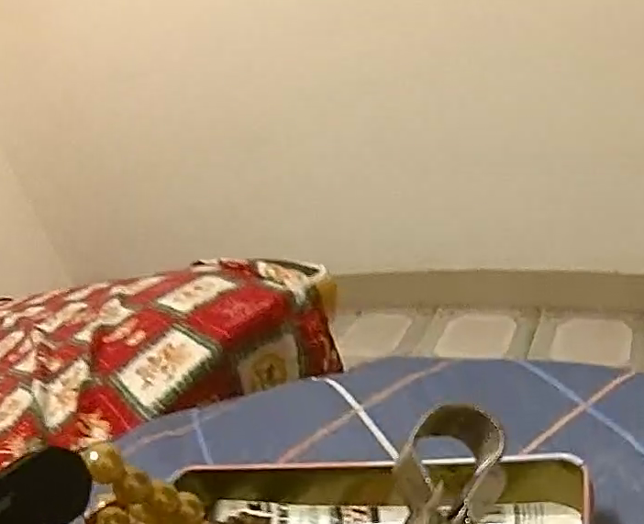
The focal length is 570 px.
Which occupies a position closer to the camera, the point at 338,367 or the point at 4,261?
the point at 338,367

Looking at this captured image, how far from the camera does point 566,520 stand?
20.0cm

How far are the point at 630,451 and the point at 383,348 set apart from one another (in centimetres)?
128.3

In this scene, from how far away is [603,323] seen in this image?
1.266 meters

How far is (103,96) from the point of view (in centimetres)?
170.5

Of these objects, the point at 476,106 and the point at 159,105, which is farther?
the point at 159,105

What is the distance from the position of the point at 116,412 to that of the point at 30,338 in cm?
36.3

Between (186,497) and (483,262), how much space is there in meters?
1.361

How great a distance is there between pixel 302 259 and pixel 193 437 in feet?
4.432

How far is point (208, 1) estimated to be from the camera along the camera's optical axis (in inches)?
54.40

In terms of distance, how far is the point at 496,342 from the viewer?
1.350 metres

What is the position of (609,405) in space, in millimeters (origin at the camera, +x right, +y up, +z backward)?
(144, -66, -249)

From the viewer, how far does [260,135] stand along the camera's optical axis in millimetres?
1530

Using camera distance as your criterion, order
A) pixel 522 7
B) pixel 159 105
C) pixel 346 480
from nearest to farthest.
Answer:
pixel 346 480, pixel 522 7, pixel 159 105

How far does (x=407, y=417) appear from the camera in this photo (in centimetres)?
29.6

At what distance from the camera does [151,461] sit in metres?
0.340

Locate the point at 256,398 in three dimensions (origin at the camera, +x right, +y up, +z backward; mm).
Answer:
(-45, -91, -371)

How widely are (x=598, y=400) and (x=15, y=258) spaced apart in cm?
241.6

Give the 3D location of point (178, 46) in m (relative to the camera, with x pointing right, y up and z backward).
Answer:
(-0.412, 0.633, -1.494)

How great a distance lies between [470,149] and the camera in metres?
1.283

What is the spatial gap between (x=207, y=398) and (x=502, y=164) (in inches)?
39.90

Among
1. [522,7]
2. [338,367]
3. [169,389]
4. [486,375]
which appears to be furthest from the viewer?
[522,7]
